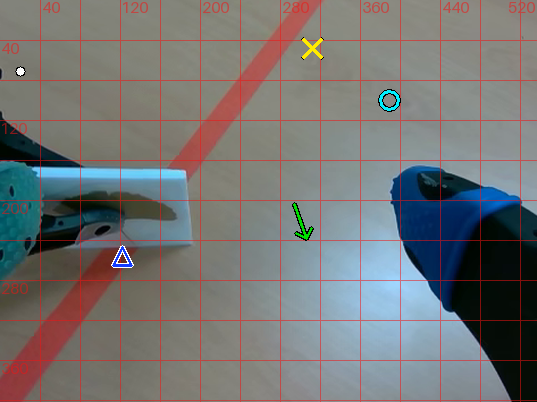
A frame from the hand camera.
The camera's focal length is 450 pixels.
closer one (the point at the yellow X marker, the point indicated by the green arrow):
point indicated by the green arrow
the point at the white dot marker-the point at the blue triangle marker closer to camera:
point at the blue triangle marker
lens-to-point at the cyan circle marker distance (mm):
388
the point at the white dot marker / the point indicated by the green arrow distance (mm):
278
